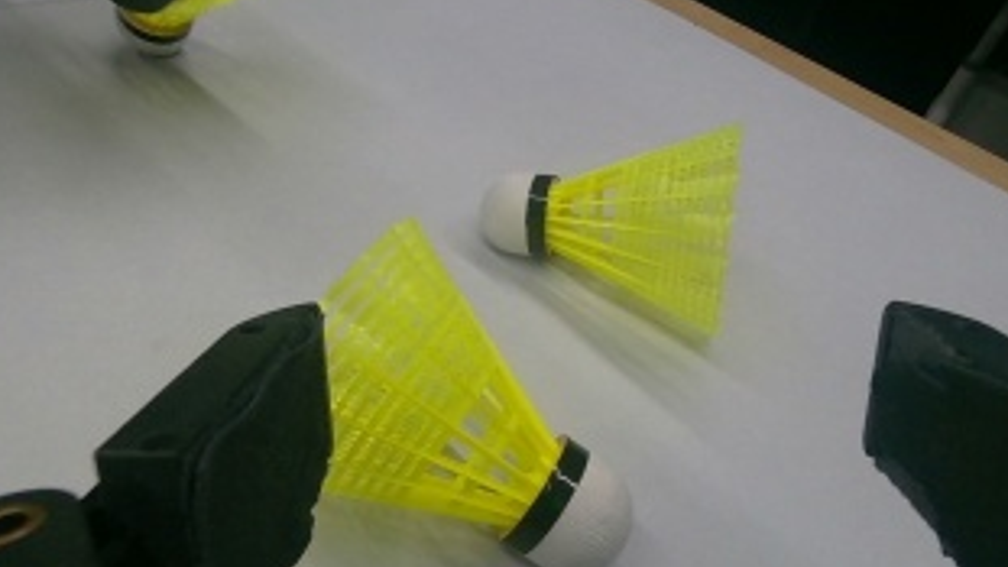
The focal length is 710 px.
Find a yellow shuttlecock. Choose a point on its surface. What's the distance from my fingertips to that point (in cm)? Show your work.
Where the fingertips would meet: pixel (592, 335), depth ≈ 11.2 cm
Yellow shuttlecock: pixel (448, 448), depth ≈ 14.2 cm
Forward = object depth - fingertip depth = 14.2 - 11.2 = 3.0 cm
Right of the fingertips ≈ -2.7 cm
Down from the fingertips ≈ 2.4 cm
Straight-line distance = √(forward² + right² + down²) = √(3.0² + (-2.7)² + 2.4²) = 4.7 cm
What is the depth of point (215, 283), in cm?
20.0
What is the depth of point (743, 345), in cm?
22.9
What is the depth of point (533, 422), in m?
0.14
